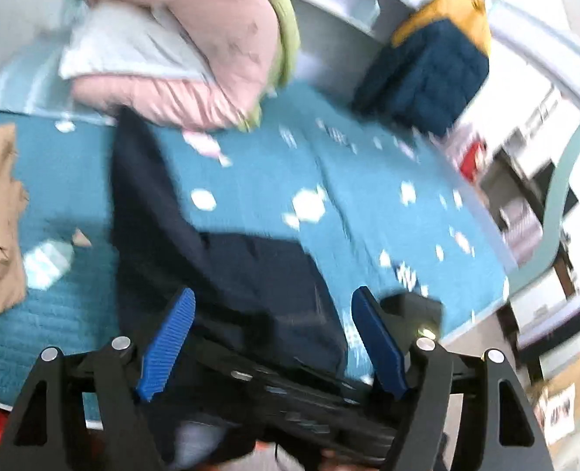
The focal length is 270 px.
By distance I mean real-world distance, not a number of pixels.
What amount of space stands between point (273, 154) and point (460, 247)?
0.70m

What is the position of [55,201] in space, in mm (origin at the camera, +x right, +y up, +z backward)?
(-362, 46, -299)

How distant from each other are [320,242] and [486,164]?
5.122 ft

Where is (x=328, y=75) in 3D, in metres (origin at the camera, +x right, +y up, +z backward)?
(0.187, 0.723, -1.069)

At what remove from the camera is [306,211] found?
0.55 meters

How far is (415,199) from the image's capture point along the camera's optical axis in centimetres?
82.7

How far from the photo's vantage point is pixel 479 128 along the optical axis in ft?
4.00

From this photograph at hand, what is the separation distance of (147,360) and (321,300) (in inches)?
12.98

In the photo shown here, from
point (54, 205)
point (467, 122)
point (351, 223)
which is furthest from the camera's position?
point (467, 122)

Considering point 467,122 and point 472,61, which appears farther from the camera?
point 467,122

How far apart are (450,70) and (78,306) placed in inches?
50.70

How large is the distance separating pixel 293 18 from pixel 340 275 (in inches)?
24.98

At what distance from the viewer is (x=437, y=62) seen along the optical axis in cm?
76.9

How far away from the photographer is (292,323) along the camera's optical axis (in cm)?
33.4

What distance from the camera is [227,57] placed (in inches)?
17.50

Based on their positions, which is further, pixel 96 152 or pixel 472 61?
pixel 472 61

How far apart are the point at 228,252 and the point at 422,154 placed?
1.17m

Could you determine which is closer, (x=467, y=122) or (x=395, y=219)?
(x=395, y=219)

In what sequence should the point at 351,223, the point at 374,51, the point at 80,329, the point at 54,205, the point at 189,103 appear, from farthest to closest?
the point at 374,51
the point at 351,223
the point at 189,103
the point at 54,205
the point at 80,329

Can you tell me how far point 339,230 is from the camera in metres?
0.57

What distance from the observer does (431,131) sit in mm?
1040

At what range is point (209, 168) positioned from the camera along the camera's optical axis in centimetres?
49.6

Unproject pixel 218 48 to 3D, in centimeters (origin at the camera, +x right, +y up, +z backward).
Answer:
(-13.7, 36.9, -42.7)
